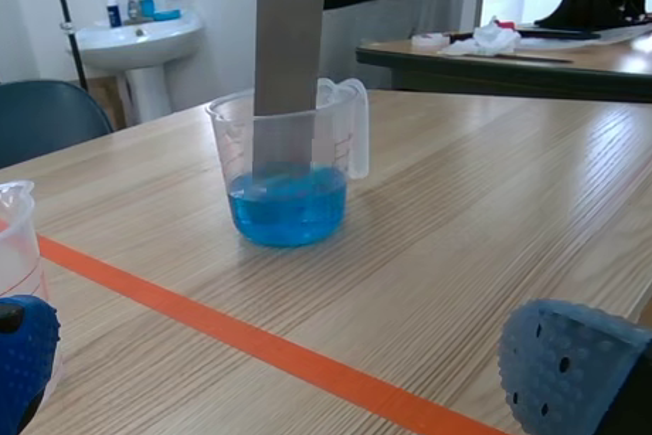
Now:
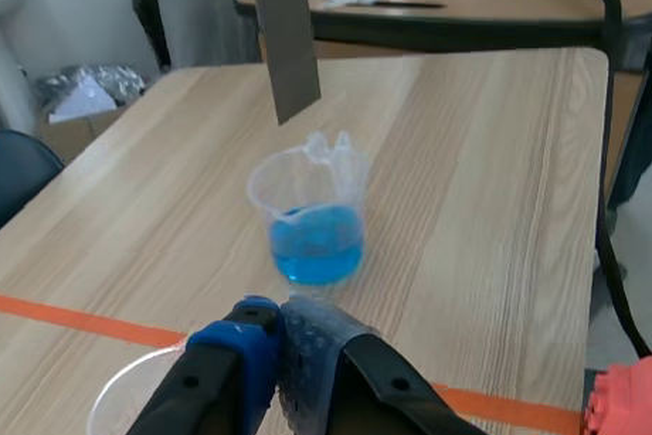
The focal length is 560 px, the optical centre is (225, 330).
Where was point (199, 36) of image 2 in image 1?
hidden
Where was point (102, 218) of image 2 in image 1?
[110, 167]
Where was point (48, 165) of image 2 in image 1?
[96, 123]
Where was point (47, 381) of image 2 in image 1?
out of view
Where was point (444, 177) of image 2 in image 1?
[488, 185]
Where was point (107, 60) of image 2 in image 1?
hidden
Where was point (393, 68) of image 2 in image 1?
[487, 103]
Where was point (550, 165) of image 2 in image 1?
[635, 192]
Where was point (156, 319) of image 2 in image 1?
[84, 244]
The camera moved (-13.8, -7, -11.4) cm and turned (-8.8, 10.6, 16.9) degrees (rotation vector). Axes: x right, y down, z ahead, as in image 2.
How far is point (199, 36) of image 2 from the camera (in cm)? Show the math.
Same point in image 1: hidden, so can't triangulate
Depth by eye: about 138.8 cm
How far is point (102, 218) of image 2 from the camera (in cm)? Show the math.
Same point in image 1: (110, 167)
Lens distortion: small
Without the rotation = (110, 167) rotated by (8.8, -10.6, -16.9) degrees = (-75, 118)
Shift in x = -75 - 102 = -177 px
Pixels from centre = -75 - 225 = -300 px
Depth = (focal length * move right - pixels from centre * move ahead) / shift = (560 * (-13.8) - (-300) * (-11.4)) / (-177) = (-7728 - 3420) / (-177) = -11148 / (-177) = 63.0 cm
